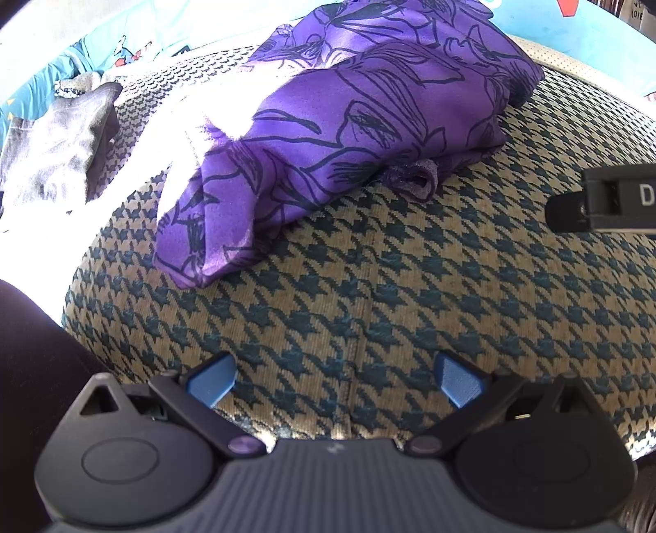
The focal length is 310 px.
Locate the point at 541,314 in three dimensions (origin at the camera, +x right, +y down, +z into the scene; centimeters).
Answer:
(11.9, 1.8, 14.7)

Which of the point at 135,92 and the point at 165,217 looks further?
the point at 135,92

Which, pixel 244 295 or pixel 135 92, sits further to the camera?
pixel 135 92

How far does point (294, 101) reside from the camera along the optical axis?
13.9cm

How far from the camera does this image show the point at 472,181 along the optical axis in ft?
0.656

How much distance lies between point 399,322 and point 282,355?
0.063m

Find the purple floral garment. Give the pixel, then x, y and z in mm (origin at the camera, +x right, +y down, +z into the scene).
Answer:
(349, 122), at (7, -83, 142)

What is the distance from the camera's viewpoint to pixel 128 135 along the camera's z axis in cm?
29.5

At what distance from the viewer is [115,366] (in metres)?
0.173

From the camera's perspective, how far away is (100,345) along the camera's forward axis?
17.5 centimetres

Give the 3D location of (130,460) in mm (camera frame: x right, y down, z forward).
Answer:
(-43, 37, 45)

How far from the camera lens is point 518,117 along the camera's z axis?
24.0cm

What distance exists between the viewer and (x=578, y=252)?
16.2cm

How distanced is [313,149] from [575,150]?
0.889 feet

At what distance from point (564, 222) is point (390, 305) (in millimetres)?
100

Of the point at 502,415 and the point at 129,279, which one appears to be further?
the point at 129,279

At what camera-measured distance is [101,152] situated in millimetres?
255

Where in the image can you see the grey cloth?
[61, 151]

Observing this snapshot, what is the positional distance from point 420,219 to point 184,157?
0.142 meters
